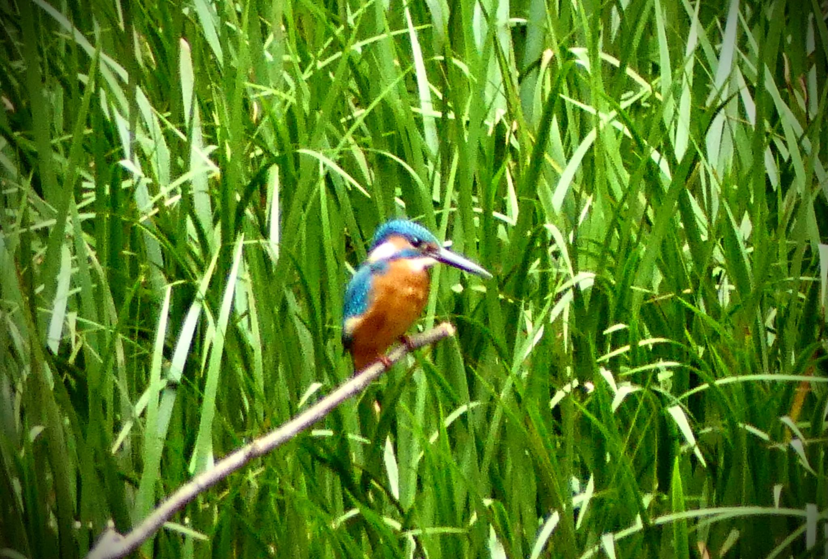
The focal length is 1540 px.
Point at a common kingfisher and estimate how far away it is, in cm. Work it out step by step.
Position in the image: (391, 287)
Opposite edges: (353, 370), (429, 231)
Span in the image = sqrt((429 - 353)^2 + (370 - 231)^2) = 158 px
Physical span ≈ 10.2 cm
Distance = focal length * physical span / span in the image = 1540 * 10.2 / 158 = 99.4 cm
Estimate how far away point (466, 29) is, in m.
1.10
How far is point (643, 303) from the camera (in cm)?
105.0
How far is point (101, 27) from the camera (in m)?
1.11
